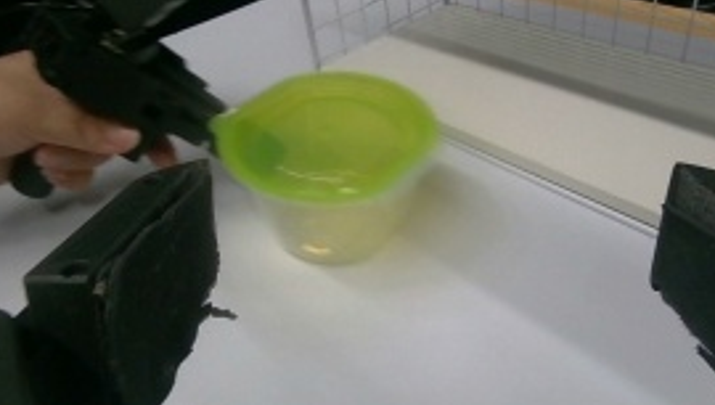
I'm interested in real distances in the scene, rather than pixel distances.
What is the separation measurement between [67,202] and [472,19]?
0.337 meters

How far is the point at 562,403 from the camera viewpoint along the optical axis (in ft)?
0.734

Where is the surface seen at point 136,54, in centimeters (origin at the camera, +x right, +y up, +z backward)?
(-11.5, 7.8, -30.0)

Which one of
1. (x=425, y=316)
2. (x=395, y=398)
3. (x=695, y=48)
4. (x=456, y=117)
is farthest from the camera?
(x=695, y=48)

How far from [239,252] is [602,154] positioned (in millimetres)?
207

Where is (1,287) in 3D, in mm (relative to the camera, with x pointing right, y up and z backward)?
(-192, -45, -319)

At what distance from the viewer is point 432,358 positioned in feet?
0.813

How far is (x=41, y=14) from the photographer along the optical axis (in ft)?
0.917

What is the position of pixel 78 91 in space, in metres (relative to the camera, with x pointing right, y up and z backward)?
(-0.137, 0.055, -0.285)

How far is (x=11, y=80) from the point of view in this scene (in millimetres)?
294

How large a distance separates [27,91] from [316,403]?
212mm

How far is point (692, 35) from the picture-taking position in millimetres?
438

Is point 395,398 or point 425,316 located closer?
point 395,398

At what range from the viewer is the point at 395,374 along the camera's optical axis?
0.245m

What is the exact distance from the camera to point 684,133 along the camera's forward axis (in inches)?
12.57

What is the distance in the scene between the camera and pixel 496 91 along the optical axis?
38.3cm

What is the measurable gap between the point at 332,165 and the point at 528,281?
0.112 meters

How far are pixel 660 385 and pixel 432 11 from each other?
0.370m

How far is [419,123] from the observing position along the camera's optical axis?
0.919 feet

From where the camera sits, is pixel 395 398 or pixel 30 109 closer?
pixel 395 398

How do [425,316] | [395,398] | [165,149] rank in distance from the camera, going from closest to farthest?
[395,398], [425,316], [165,149]

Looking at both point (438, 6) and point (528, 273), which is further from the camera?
point (438, 6)

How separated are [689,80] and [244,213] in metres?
0.294
